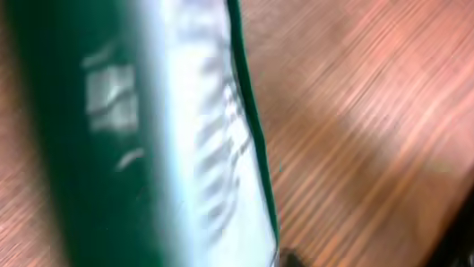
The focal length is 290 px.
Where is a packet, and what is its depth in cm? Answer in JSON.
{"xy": [160, 152], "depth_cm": 15.4}
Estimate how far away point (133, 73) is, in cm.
14.3
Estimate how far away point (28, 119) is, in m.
0.123
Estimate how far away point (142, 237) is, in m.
0.156
